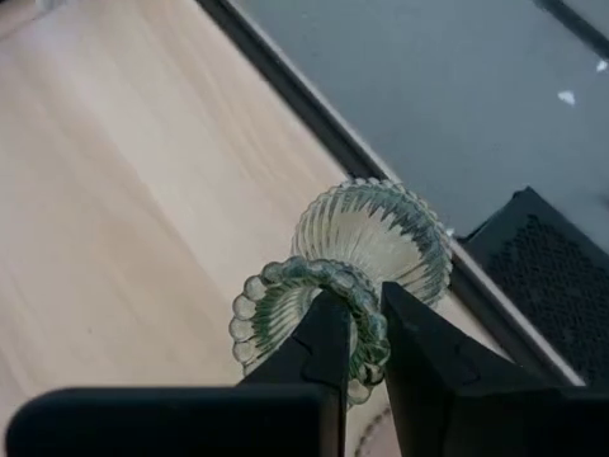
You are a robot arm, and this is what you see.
Prompt: How far away from the viewer does the point at (12, 29) sit? In cm, please.
Response: 26.5

Prompt: Give me the range from the camera to the point at (386, 323). In cm, please.
Response: 8.8

Prompt: What is the distance between the camera and the point at (64, 212)? In cm, please.
Response: 23.2

Prompt: What distance separates the point at (400, 27) from the camera? In cm, please.
Response: 135.8

Prompt: From this vantage point, how far off is the point at (112, 90)? In cm, please.
Response: 24.9

